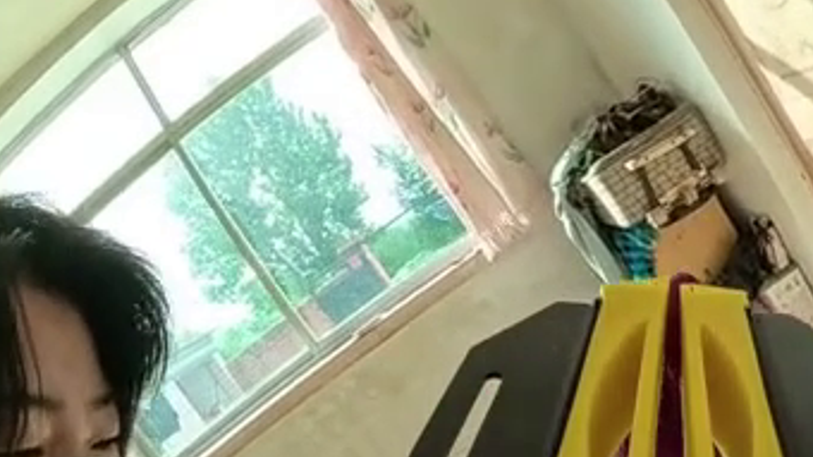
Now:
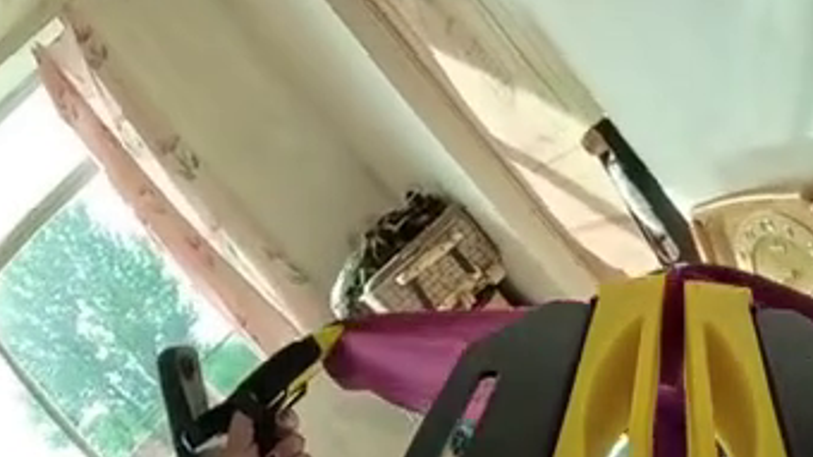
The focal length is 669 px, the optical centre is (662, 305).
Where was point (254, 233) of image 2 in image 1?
[476, 106]
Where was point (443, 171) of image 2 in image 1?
[683, 68]
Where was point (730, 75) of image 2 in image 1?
out of view
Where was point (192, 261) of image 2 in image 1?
[413, 125]
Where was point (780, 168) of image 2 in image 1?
out of view
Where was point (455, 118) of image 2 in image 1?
[709, 16]
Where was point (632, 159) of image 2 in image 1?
out of view
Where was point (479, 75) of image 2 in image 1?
out of view
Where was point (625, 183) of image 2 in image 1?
out of view
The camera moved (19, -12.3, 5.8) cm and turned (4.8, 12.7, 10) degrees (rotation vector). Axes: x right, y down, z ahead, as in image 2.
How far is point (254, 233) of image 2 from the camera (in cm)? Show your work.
In image 1: (476, 106)
Lens distortion: too large to triangulate
Estimated depth ≈ 240.8 cm
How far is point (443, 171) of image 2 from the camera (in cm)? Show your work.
In image 1: (683, 68)
Lens distortion: too large to triangulate
Estimated depth ≈ 207.2 cm
